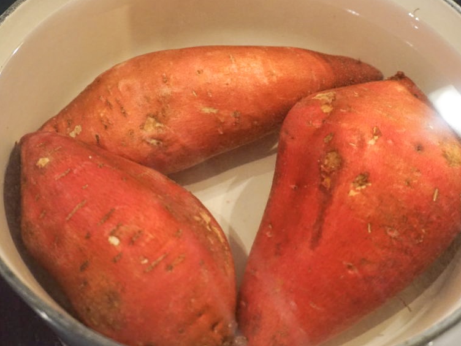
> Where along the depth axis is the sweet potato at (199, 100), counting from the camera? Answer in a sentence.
The sweet potato at (199, 100) is at a depth of 35.2 cm.
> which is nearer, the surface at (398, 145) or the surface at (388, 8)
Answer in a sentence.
Between the surface at (398, 145) and the surface at (388, 8), the lens is nearest to the surface at (398, 145).
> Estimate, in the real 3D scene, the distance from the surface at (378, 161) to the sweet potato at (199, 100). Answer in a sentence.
The direct distance between the surface at (378, 161) and the sweet potato at (199, 100) works out to 9.1 cm.
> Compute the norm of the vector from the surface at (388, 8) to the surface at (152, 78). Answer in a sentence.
Going straight from the surface at (388, 8) to the surface at (152, 78) covers 11.9 cm.
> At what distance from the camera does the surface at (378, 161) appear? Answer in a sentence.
Measured from the camera, the surface at (378, 161) is 30.7 cm away.
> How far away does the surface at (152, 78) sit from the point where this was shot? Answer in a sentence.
In this image, the depth of the surface at (152, 78) is roughly 35.1 cm.
